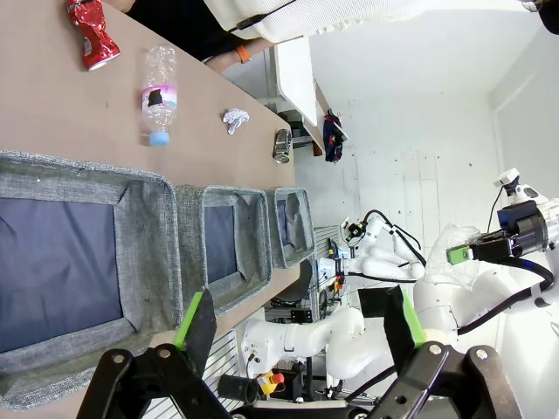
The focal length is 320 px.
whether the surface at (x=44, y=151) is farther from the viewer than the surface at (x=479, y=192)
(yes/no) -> No
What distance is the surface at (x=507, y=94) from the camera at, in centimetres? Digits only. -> 263.2
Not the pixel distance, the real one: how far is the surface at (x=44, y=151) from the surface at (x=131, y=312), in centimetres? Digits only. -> 25.0
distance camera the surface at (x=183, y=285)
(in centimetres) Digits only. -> 48.7
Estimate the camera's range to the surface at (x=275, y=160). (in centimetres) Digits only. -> 103.1
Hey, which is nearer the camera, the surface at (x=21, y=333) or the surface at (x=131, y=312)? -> surface at (x=21, y=333)
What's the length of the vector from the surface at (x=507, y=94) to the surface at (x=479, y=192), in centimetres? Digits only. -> 125.0
